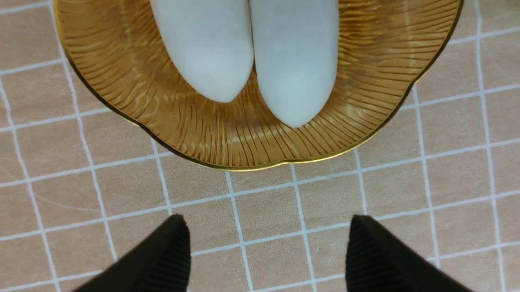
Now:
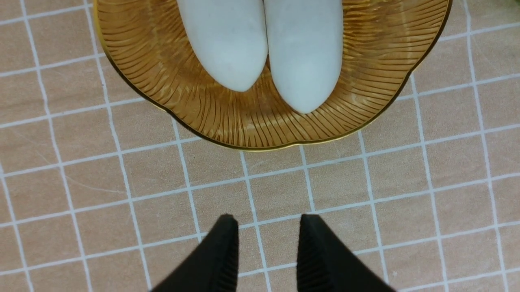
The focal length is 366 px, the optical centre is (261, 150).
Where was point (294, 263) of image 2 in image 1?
[284, 285]
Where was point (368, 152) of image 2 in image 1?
[364, 167]
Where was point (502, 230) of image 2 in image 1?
[504, 250]
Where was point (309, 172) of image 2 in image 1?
[300, 188]
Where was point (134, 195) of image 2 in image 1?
[109, 213]
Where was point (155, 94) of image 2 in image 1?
[129, 105]
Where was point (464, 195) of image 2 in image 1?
[466, 213]
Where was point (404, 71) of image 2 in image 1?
[406, 82]
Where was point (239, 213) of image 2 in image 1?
[223, 233]
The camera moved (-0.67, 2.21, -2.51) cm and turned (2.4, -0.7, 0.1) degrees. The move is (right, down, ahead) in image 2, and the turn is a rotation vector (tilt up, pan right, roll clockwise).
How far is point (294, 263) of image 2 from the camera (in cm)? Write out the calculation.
Same point in image 1: (284, 285)
Lens distortion: small
With the camera's turn undone = (284, 285) rotated by (-2.4, 0.7, -0.1) degrees = (289, 303)
Shift in y = 303 - 263 = 40 px
Pixels from centre = 303 - 150 = 153 px
Depth = (focal length * move down - pixels from centre * move ahead) / shift = (366 * 2.21 - 153 * (-2.51)) / 40 = (808.86 - (-384.03)) / 40 = 1192.89 / 40 = 29.8 cm
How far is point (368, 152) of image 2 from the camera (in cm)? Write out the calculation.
Same point in image 1: (364, 167)
Lens distortion: small
With the camera's turn undone = (364, 167) rotated by (-2.4, 0.7, -0.1) degrees = (369, 182)
Shift in y = 182 - 152 = 30 px
Pixels from centre = 182 - 150 = 32 px
Depth = (focal length * move down - pixels from centre * move ahead) / shift = (366 * 2.21 - 32 * (-2.51)) / 30 = (808.86 - (-80.32)) / 30 = 889.18 / 30 = 29.6 cm
